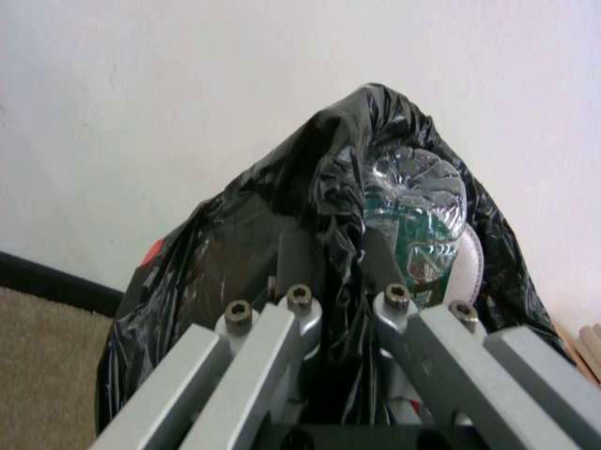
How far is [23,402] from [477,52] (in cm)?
72.2

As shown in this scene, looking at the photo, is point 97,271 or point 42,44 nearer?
point 42,44

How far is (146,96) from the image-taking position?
36.0cm

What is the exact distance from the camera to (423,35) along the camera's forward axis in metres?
0.375

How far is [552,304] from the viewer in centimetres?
77.1

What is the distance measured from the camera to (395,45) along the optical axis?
376 mm

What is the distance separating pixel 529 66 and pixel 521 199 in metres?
0.208

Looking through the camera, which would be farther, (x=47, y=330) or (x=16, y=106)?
(x=47, y=330)

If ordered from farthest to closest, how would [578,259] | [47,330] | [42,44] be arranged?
[578,259]
[47,330]
[42,44]

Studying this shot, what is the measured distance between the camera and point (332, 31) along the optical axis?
35.5cm

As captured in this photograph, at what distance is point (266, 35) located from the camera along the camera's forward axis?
0.346 meters

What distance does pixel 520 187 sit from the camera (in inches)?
21.19

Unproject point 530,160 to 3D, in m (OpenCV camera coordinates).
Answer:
(0.391, -0.081, 0.510)

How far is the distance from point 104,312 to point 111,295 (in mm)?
34

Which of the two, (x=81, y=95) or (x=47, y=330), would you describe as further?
(x=47, y=330)

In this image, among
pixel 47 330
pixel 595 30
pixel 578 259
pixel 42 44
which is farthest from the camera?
pixel 578 259

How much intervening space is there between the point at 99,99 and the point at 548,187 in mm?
715

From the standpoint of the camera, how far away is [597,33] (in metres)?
0.408

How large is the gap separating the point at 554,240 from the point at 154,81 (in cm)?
77.6

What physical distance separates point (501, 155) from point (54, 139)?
64.1 cm

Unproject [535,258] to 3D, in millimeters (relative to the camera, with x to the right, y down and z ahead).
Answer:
(516, 55, 659)

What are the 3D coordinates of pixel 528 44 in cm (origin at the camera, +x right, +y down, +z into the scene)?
(30.5, -18.0, 40.2)

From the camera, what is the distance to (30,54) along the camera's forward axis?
12.57 inches
